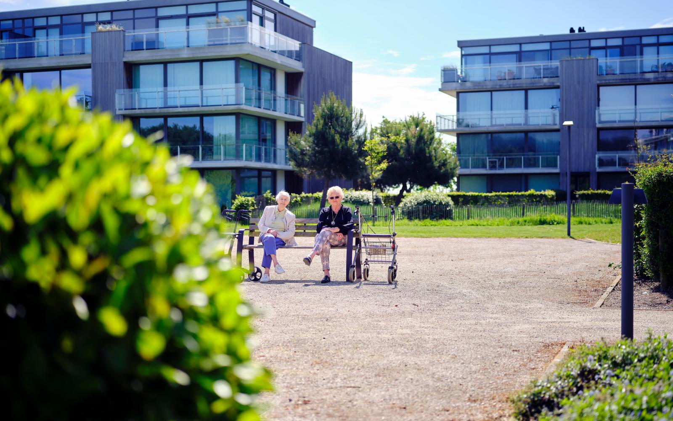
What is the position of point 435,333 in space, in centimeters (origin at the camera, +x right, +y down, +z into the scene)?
(98, 120, 683)

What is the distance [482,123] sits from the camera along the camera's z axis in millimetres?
47562

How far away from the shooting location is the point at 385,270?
13297 millimetres

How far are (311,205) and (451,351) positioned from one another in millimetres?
33344

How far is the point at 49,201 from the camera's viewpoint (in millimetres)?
1710

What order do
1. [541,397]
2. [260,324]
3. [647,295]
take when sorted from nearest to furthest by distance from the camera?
[541,397]
[260,324]
[647,295]

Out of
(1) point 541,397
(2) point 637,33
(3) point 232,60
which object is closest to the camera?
(1) point 541,397

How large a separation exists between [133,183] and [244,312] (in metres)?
0.53

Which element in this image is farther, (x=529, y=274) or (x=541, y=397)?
(x=529, y=274)

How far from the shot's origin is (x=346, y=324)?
7.23 m

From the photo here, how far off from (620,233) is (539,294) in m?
15.2

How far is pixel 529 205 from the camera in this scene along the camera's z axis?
32.3 meters

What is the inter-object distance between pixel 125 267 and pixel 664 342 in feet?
13.6

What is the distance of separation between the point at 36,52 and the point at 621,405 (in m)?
41.4

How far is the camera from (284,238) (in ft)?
38.2

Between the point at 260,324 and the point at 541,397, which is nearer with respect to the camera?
the point at 541,397

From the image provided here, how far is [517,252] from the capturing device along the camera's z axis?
657 inches

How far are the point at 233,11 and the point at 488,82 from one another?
1868 cm

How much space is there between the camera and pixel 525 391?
4.31 meters

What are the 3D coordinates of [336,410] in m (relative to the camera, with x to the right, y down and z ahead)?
(0.00, 1.24, 4.33)

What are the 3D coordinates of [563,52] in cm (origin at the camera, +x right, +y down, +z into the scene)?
(1591, -1107, 4884)

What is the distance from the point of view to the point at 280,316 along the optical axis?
7.75 m

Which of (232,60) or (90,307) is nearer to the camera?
(90,307)
